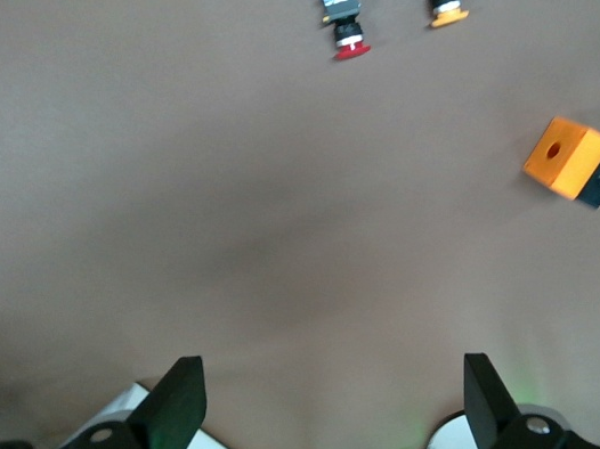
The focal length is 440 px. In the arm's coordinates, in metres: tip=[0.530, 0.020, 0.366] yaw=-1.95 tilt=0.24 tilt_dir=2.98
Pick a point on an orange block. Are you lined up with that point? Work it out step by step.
Orange block: at (564, 160)
Spot straight below the gripper: (333, 144)
Error right in the picture ≈ 0.248 m
Error up in the picture ≈ -0.008 m
Picture right, in the arm's axes = (cos(yaw), sin(yaw)) = (cos(-1.95), sin(-1.95)) = (-0.370, -0.929)
Picture up, in the arm's axes = (-sin(yaw), cos(yaw)) = (0.929, -0.370)
Move = error right · picture right + error up · picture up = 0.248 · (-0.370, -0.929) + (-0.008) · (0.929, -0.370) = (-0.099, -0.227) m
New position = tip + move = (0.530, 0.020) + (-0.099, -0.227) = (0.431, -0.207) m
Distance to move = √((-0.099)² + (-0.227)²) = 0.248 m
Lined up (within 0.02 m)? 0.248 ≥ 0.02, so no
